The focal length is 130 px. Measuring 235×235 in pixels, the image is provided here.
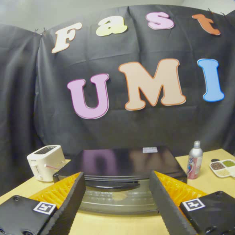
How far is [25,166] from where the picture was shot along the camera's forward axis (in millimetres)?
777

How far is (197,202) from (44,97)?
1.098m

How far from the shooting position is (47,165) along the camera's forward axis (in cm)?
49.7

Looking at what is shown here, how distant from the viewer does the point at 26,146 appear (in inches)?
32.54

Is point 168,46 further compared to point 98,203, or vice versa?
point 168,46

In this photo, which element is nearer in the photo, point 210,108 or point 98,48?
point 210,108

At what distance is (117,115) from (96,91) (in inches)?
8.70

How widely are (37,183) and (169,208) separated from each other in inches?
28.12

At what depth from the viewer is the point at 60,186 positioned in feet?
0.329

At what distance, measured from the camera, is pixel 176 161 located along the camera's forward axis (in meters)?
0.315

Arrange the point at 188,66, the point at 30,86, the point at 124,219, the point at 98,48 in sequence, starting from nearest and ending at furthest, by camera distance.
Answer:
1. the point at 124,219
2. the point at 188,66
3. the point at 98,48
4. the point at 30,86

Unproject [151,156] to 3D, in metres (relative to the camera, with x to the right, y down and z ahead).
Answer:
(0.101, 0.134, 0.368)

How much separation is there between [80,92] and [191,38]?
34.98 inches

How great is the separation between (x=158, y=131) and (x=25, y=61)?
124.5 centimetres

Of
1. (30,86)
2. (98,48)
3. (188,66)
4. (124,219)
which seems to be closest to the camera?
(124,219)

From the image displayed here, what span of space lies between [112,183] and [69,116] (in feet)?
2.410

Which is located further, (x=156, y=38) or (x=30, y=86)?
(x=30, y=86)

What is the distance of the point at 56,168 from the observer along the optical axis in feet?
1.825

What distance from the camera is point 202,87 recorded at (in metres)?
0.656

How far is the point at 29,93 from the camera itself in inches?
35.29

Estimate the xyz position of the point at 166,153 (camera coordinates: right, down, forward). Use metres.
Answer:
(0.155, 0.129, 0.382)

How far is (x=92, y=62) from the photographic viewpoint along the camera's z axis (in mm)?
808

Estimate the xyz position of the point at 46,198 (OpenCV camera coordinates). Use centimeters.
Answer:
(-5.8, 7.5, 7.5)
